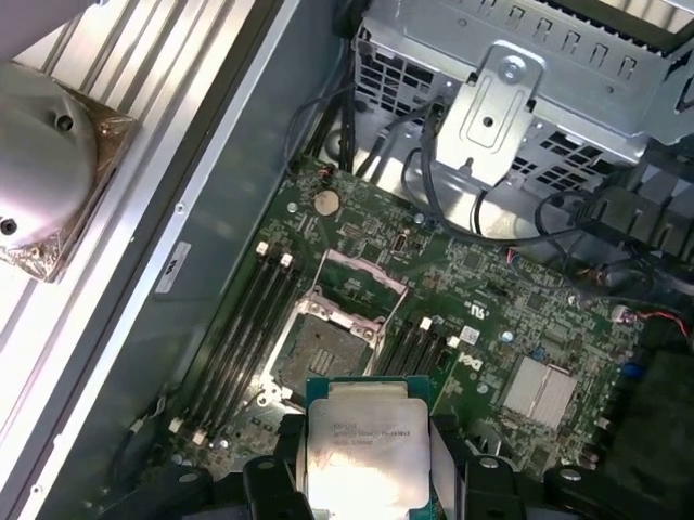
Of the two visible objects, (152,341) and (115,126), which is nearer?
(152,341)

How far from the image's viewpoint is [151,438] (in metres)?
0.33

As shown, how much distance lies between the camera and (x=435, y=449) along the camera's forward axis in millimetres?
140

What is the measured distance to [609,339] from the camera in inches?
13.05

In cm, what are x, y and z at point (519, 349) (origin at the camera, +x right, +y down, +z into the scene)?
(13.6, 6.6, 33.2)

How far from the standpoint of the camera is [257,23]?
0.649 feet

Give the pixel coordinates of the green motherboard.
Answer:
(488, 314)

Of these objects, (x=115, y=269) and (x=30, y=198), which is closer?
(x=115, y=269)

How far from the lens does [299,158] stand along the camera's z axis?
34.7 cm

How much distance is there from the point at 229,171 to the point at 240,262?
0.411ft

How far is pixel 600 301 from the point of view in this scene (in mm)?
334

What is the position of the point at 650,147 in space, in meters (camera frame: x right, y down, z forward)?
(0.187, -0.072, 0.260)

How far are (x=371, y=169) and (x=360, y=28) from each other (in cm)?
11.2

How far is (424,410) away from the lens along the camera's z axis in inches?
5.97

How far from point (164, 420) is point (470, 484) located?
29.5 cm

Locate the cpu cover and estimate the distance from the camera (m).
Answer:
(358, 284), 0.338 m

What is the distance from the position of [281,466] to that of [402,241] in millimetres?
237

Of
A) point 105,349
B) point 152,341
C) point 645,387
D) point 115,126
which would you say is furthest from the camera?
point 115,126

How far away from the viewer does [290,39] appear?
0.714ft
